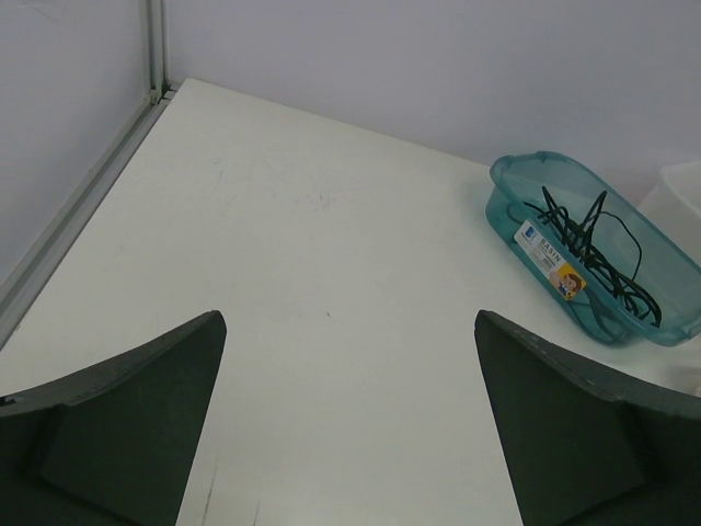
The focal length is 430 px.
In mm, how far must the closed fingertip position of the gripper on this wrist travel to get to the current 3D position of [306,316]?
358

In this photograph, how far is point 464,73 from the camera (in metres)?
0.718

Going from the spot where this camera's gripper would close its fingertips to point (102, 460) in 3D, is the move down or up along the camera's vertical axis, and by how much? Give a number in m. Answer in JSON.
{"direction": "down", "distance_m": 0.018}

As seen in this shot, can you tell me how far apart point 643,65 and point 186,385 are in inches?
33.60

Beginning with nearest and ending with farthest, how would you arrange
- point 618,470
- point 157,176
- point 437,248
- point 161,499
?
point 618,470, point 161,499, point 157,176, point 437,248

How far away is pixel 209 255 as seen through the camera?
51.7cm

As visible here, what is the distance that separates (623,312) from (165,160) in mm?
645

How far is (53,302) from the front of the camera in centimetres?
42.7

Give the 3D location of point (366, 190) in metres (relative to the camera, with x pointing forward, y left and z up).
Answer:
(0.685, -0.021, 0.127)

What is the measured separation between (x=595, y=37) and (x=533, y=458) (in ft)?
2.531

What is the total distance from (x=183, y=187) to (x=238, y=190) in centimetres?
7.2

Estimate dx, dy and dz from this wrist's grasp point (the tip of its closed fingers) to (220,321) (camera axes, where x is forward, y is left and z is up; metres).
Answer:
(-0.003, 0.043, 0.000)

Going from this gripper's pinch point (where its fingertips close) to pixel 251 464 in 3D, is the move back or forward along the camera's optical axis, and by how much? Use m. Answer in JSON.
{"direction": "forward", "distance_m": 0.236}

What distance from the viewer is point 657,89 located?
2.353ft

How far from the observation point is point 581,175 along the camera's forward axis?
2.549 ft

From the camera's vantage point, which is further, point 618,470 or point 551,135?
point 551,135

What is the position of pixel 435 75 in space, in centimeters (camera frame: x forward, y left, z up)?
(72.3, -13.9, 32.9)

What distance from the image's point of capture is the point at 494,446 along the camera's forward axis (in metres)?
0.463

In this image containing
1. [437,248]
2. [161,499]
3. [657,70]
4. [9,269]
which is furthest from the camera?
[657,70]

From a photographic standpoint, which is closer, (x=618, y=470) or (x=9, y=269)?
(x=618, y=470)

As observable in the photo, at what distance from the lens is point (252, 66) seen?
729 millimetres

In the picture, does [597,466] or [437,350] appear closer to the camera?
[597,466]

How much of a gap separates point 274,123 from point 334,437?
20.96 inches

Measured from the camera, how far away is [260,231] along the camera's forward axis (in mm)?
565

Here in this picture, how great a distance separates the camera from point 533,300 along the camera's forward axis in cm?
63.0

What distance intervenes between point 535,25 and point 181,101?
1.883ft

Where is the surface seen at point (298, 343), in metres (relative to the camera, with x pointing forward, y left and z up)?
(0.476, 0.060, -0.081)
